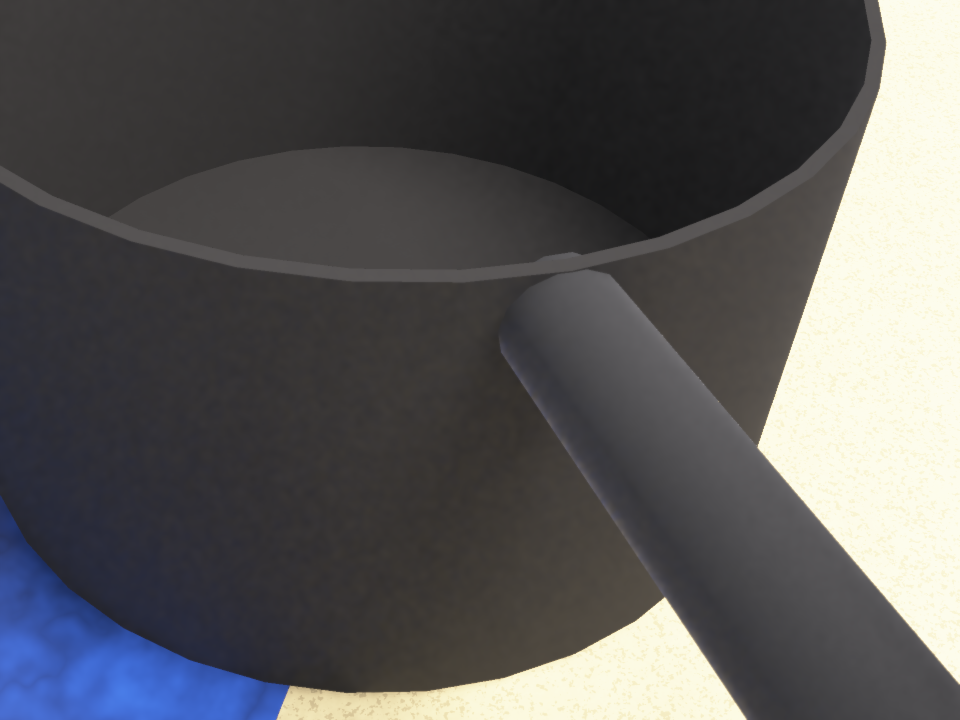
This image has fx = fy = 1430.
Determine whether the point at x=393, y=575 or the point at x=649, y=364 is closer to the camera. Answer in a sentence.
I'd say the point at x=649, y=364.
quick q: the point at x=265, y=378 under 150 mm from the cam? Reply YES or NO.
NO
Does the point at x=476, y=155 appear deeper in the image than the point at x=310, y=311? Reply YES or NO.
YES
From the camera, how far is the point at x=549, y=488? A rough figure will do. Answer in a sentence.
The depth is 262 mm.
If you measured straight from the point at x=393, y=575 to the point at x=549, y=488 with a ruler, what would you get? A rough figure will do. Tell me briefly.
approx 35 mm
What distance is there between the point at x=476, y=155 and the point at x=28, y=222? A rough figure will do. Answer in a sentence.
They're about 218 mm apart.
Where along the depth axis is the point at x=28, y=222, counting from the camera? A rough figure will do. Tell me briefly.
Estimated at 231 mm.
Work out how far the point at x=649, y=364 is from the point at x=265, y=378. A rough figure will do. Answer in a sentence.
They're about 67 mm apart.
